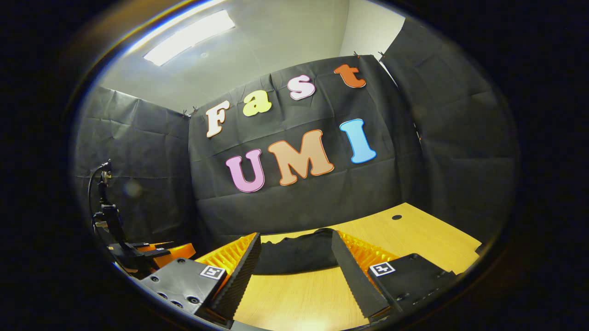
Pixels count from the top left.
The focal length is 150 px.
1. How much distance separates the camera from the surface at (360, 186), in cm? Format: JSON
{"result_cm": 84.9}
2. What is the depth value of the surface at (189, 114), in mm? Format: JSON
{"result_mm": 1250}
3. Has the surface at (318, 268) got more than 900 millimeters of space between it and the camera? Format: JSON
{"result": false}
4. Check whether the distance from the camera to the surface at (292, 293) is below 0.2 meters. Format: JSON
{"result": false}
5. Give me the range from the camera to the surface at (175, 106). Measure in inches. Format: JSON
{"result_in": 50.6}
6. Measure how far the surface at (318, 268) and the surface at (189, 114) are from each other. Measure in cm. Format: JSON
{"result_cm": 185.8}
